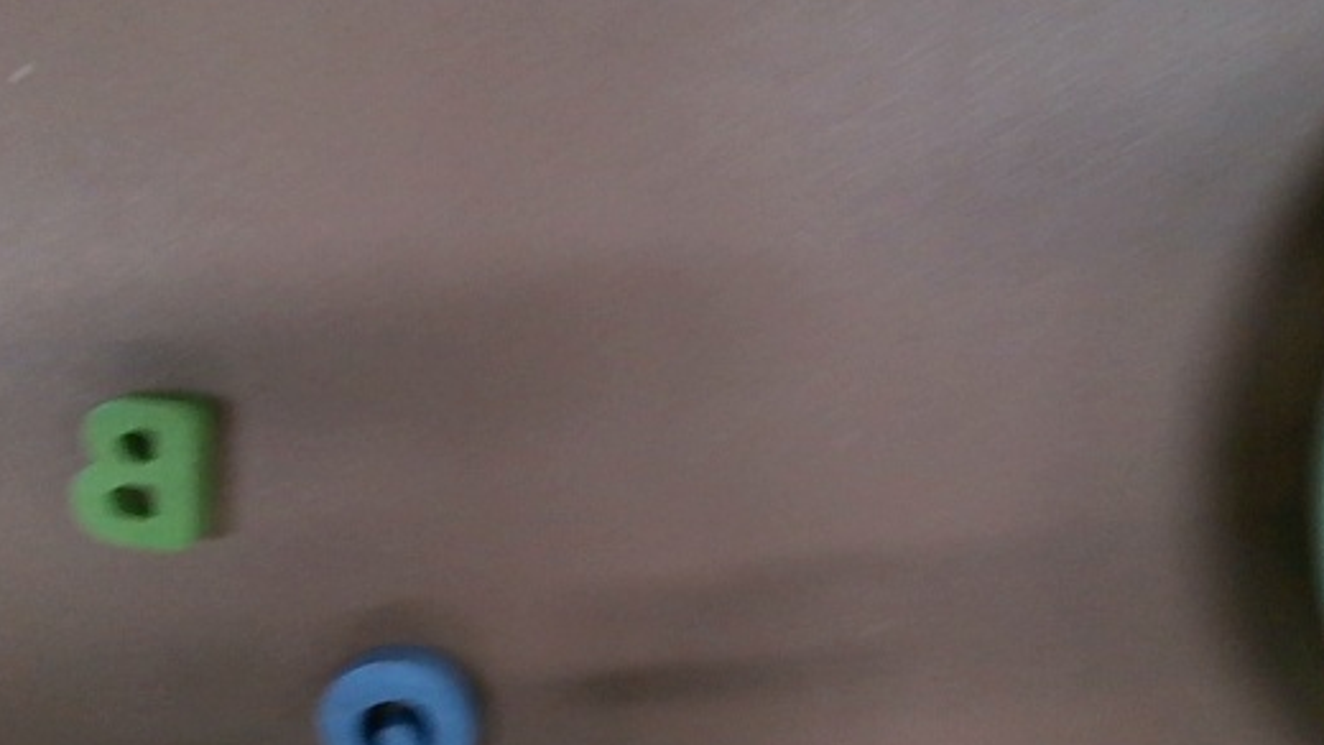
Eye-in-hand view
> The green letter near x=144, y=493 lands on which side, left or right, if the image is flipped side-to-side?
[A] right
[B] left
[A]
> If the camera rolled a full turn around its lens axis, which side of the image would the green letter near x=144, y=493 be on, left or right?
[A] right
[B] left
[B]
